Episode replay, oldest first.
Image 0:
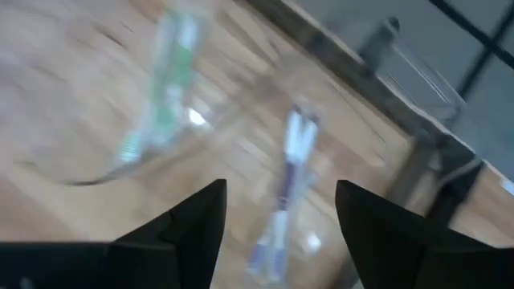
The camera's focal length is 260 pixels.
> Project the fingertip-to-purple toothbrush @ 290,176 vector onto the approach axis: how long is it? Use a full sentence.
Looking down the gripper's axis, the fingertips are behind the purple toothbrush @ 290,176 by 17.1 cm.
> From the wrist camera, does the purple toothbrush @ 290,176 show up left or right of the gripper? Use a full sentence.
In the photo, the purple toothbrush @ 290,176 is found to the right of the gripper.
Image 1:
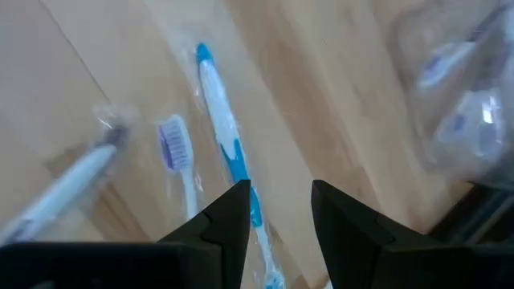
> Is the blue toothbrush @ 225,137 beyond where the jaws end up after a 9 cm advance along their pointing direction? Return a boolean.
False
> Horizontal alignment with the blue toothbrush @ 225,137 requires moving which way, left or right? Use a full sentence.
The blue toothbrush @ 225,137 is positioned to the gripper's left.
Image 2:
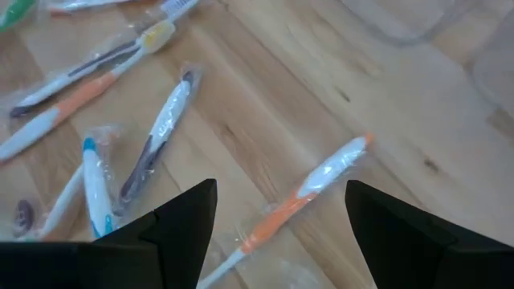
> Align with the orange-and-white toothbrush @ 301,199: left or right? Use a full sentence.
Relative to the end effector, the orange-and-white toothbrush @ 301,199 falls on the right.
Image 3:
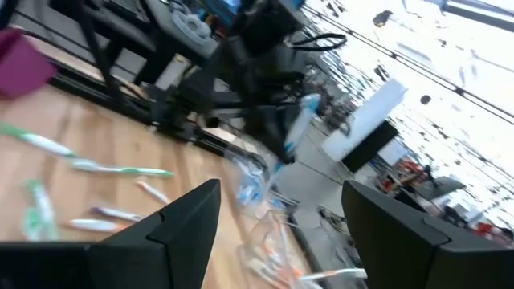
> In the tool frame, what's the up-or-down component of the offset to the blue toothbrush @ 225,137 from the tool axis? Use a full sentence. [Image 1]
For the arm to point straight at the blue toothbrush @ 225,137, its up/down shift in the gripper's own frame is 0.4 cm up.
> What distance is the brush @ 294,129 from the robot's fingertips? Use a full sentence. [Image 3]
The distance separating the brush @ 294,129 from the fingertips is 24.8 cm.
